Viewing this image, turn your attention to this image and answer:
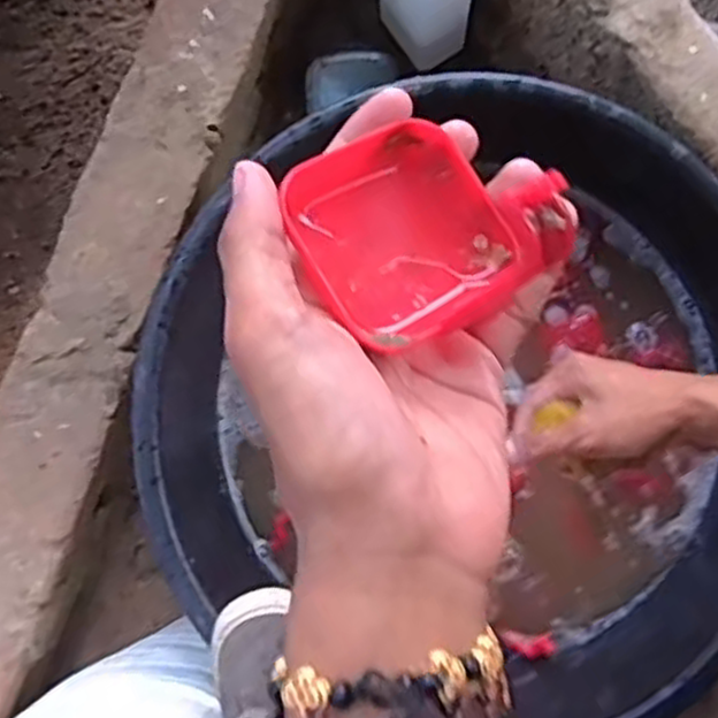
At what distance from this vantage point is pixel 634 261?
2.644 feet

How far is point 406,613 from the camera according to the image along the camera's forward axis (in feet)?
0.717

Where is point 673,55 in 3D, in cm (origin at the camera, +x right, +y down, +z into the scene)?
(27.2, -26.1, 69.5)

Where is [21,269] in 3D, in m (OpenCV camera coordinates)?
(-0.371, -0.101, 0.962)

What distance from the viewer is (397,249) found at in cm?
27.5

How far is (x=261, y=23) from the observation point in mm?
809

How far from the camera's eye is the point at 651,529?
0.783 m

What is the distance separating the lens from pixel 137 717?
59.6cm

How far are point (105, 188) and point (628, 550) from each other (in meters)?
0.579

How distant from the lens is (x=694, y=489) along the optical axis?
784mm

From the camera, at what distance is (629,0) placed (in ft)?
2.292

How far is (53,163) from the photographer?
0.976m

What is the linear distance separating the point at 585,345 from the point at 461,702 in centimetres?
61.4

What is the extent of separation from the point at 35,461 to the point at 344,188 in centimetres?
59.2

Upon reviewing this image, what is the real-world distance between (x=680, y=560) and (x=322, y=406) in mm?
654

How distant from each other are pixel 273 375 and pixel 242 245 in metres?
0.041

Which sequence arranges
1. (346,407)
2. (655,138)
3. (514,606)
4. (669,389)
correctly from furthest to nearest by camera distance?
(514,606), (655,138), (669,389), (346,407)

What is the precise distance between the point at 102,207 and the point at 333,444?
63.8cm

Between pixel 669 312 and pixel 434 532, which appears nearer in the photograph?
pixel 434 532

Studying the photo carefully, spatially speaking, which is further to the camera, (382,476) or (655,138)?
(655,138)

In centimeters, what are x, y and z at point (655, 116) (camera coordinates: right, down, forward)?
(26.1, -21.3, 71.7)

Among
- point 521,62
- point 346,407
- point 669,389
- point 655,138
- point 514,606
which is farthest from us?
point 521,62

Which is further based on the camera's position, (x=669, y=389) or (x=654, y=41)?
(x=654, y=41)
